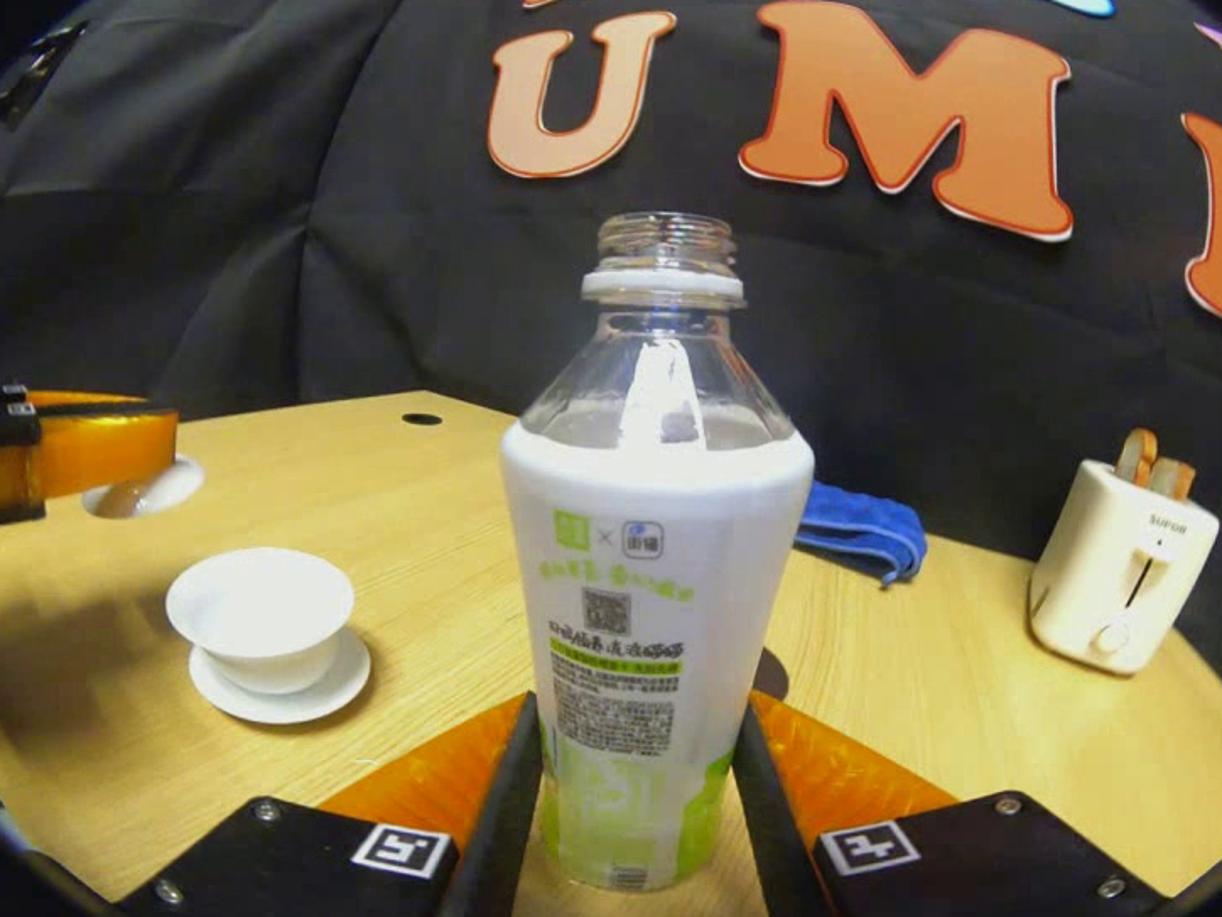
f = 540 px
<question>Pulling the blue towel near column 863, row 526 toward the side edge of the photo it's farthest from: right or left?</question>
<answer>left</answer>
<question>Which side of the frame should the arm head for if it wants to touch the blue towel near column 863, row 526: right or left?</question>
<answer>right</answer>
